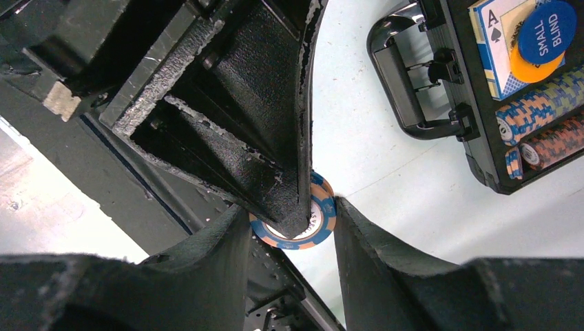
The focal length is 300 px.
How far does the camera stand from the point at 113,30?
72 mm

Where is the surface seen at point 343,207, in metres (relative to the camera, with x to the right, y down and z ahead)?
(0.021, 0.017, 0.127)

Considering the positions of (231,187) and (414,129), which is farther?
(414,129)

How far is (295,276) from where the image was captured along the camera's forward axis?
6.4cm

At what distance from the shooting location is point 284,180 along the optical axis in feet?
0.38

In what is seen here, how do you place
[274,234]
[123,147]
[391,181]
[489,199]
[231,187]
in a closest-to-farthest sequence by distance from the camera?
[274,234] → [231,187] → [123,147] → [391,181] → [489,199]

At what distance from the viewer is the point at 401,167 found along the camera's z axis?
0.36 m

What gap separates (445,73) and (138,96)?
11.02 inches

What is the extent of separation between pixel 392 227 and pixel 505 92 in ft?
0.68

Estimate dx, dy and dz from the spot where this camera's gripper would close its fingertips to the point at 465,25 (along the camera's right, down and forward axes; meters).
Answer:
(0.147, -0.138, 0.101)

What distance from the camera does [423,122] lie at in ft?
1.03

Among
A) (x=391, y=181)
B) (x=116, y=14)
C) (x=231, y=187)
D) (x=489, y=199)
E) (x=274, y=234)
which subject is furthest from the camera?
(x=489, y=199)

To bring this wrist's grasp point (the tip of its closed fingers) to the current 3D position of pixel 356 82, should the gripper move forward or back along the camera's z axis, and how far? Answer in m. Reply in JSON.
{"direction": "forward", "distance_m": 0.165}

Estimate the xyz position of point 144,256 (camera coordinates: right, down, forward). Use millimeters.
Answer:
(-185, 110, 362)

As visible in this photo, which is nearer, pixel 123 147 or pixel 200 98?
pixel 200 98

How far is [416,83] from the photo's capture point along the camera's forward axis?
1.003ft

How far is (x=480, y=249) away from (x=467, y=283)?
19.28 inches

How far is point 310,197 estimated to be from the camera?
12.7 centimetres

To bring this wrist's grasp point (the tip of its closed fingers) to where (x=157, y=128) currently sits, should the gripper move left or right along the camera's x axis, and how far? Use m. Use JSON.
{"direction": "left", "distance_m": 0.046}

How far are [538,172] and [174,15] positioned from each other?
15.64 inches

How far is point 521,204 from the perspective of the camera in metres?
0.41

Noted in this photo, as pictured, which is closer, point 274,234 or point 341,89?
point 274,234

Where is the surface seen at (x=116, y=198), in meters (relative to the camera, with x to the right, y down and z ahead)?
(-0.198, 0.036, 0.328)

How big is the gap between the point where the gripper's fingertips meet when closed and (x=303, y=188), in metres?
0.03

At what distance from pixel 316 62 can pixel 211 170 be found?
0.22m

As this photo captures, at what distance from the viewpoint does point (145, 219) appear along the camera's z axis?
34.1 cm

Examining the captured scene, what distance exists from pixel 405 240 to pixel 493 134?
18.2 centimetres
